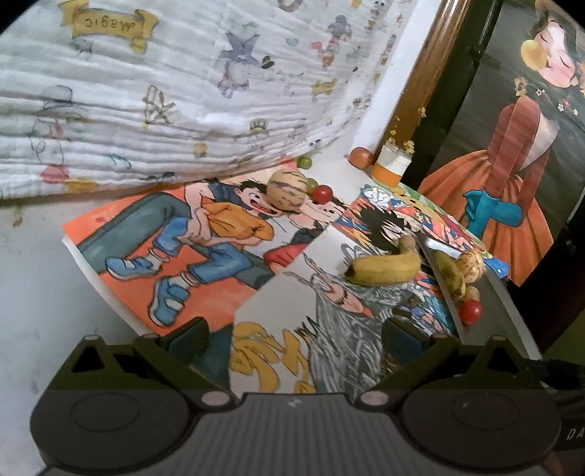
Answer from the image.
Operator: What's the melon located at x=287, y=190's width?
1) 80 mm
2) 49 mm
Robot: 2
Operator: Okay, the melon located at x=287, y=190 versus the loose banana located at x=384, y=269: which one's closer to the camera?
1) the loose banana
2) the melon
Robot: 1
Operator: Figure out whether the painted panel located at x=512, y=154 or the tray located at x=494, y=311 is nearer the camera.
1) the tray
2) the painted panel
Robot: 1
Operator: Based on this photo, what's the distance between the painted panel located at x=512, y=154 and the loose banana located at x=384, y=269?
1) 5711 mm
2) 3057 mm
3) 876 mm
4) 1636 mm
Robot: 3
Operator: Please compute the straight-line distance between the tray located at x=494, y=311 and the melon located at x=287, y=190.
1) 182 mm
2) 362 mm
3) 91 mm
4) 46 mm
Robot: 2
